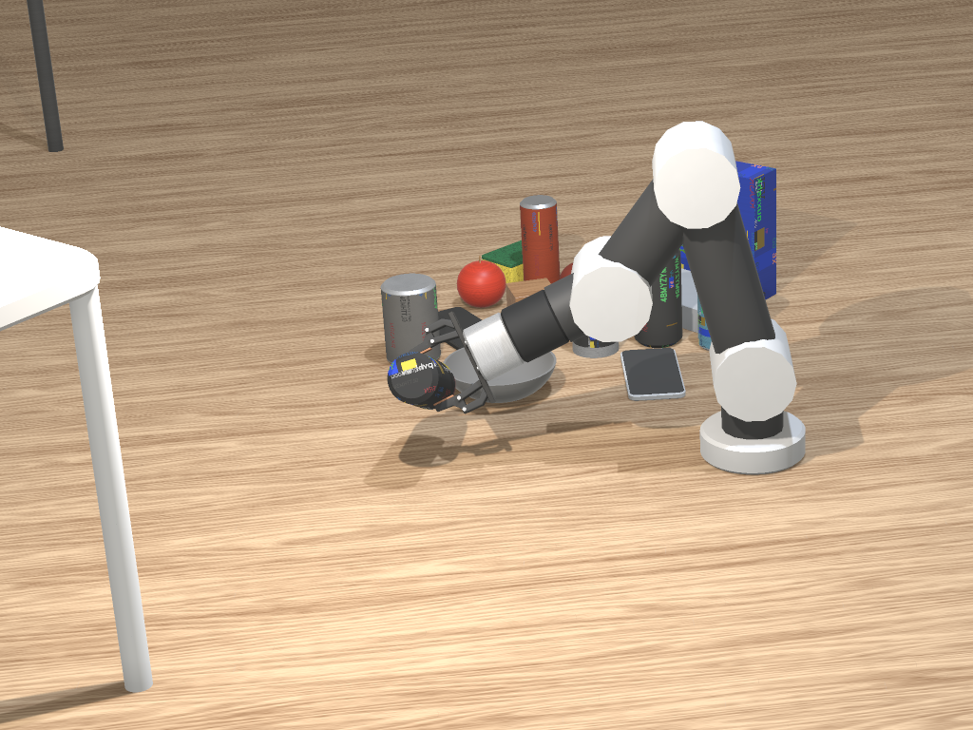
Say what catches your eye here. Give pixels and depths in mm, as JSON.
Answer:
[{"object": "phone", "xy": [652, 374], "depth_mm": 2714}]

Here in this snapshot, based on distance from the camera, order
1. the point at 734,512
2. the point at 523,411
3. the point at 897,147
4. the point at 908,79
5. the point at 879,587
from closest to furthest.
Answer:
the point at 879,587, the point at 734,512, the point at 523,411, the point at 897,147, the point at 908,79

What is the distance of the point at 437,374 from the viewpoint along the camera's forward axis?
2.42 meters

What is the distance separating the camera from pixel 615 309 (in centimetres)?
241.7

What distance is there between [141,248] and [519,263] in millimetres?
648

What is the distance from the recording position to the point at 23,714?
2.06m

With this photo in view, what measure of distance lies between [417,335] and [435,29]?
183.9 centimetres

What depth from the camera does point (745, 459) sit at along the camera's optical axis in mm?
2441

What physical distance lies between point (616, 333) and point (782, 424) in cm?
23.2

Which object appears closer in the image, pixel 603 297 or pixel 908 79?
pixel 603 297

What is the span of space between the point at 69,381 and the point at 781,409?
991mm

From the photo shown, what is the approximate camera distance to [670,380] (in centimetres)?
269.4

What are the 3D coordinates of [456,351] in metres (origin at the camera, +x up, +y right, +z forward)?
(0.018, -0.039, 2.736)

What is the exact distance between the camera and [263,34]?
178.62 inches

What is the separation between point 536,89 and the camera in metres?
4.01

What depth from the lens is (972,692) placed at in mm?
1999

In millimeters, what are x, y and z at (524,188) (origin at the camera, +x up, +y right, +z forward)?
(293, 62, 3469)

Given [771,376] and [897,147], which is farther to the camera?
[897,147]
